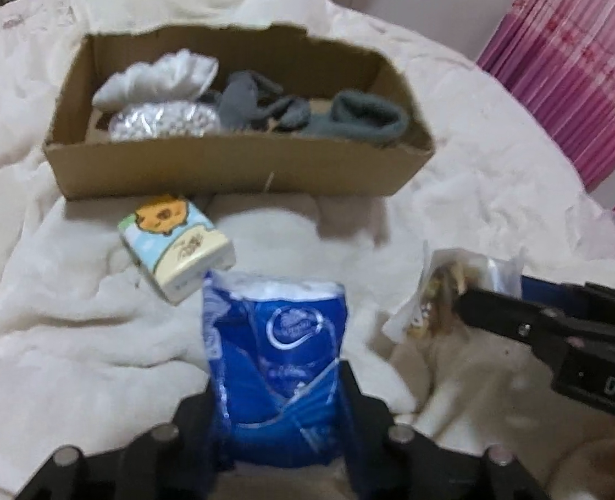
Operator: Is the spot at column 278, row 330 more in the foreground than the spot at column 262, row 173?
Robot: Yes
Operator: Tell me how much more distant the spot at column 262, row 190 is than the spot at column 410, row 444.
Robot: The spot at column 262, row 190 sits 160 mm further back.
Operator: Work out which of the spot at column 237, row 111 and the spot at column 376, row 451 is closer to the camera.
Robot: Pretty sure it's the spot at column 376, row 451.
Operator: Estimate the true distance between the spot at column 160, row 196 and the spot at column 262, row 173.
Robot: About 67 mm.
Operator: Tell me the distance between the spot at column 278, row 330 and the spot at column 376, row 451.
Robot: ~42 mm
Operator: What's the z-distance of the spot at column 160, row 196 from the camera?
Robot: It's about 201 mm away.
